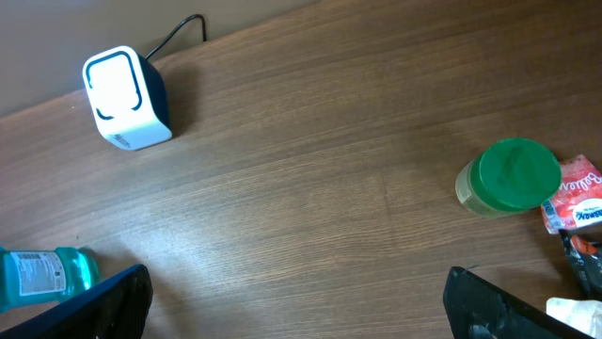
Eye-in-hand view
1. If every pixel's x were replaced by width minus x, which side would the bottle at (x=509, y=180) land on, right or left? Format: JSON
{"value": "left"}
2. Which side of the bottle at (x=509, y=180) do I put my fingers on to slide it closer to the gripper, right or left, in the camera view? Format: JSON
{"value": "right"}
